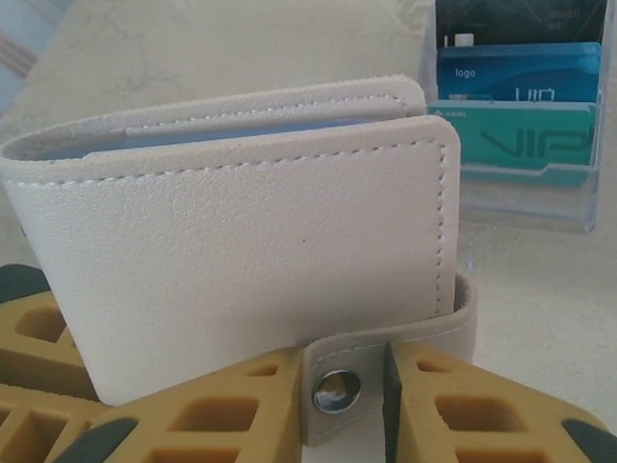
Of the two upright gridlines in a rule-of-thirds overlay, which one, left or right, is closer to the card holder seen at column 206, row 235?
left
Turning the picture 90 degrees clockwise into portrait, which half would hold the card holder seen at column 206, row 235, the top or bottom?
top
